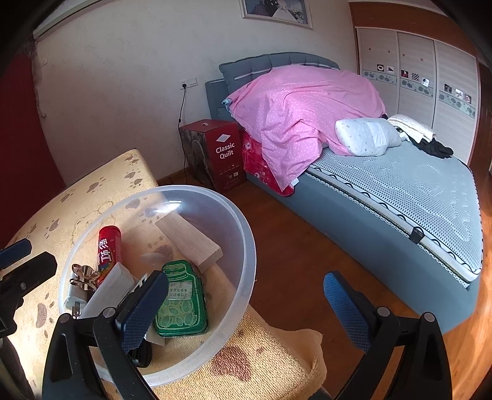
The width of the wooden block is 2.9 centimeters.
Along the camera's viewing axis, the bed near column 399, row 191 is 68.3 centimeters out.
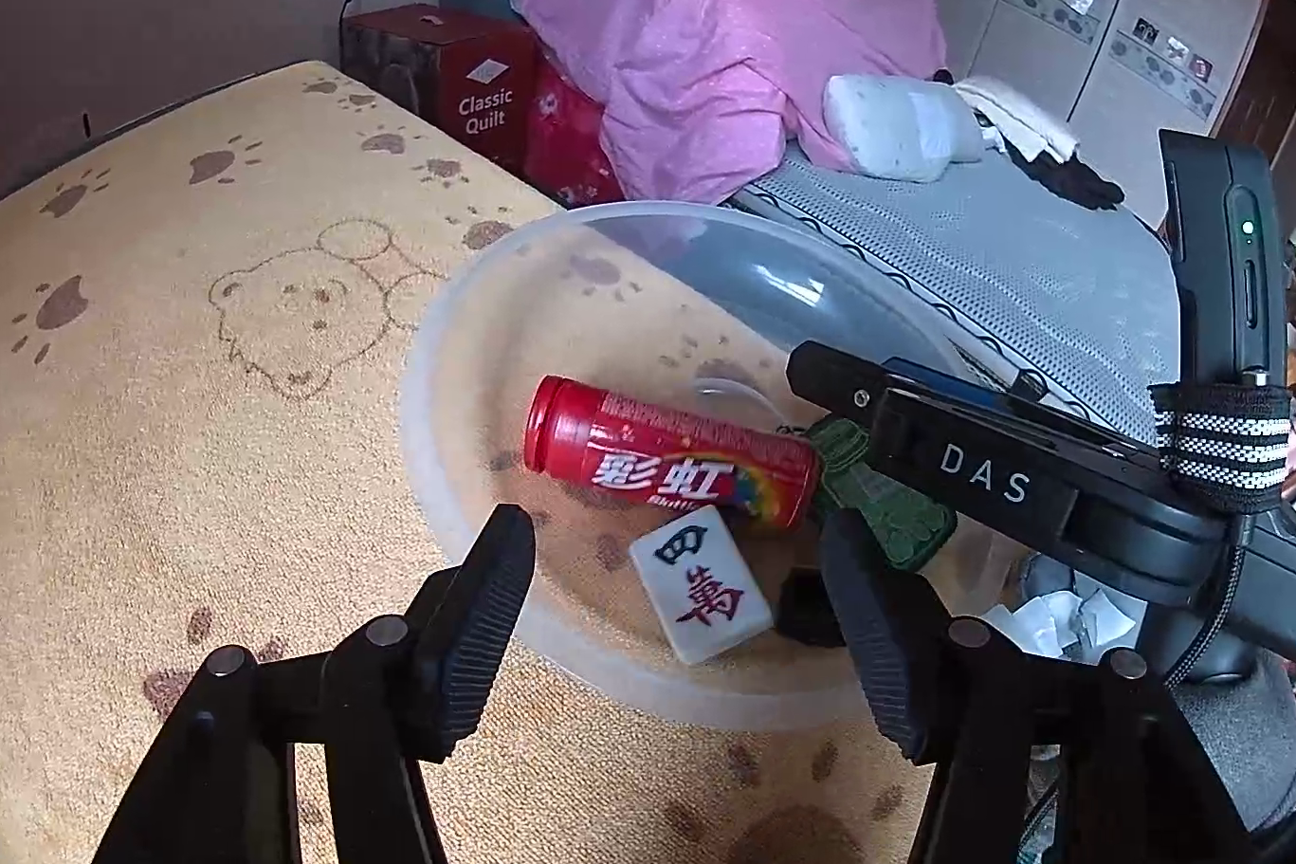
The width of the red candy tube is 3.0 centimeters.
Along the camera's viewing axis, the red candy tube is 17.5 centimeters out.
